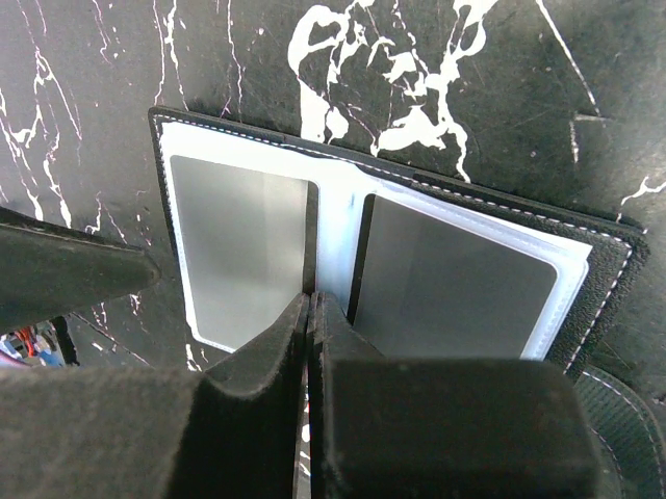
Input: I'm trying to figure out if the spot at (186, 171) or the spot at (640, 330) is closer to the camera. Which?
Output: The spot at (640, 330).
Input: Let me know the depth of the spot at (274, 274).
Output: Approximately 150 millimetres.
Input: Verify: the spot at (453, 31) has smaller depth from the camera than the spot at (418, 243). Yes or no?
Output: Yes.
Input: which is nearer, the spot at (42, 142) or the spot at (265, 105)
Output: The spot at (265, 105).
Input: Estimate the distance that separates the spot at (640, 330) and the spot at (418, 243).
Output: Approximately 60 millimetres.
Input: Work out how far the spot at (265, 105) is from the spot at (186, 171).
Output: Approximately 37 millimetres.
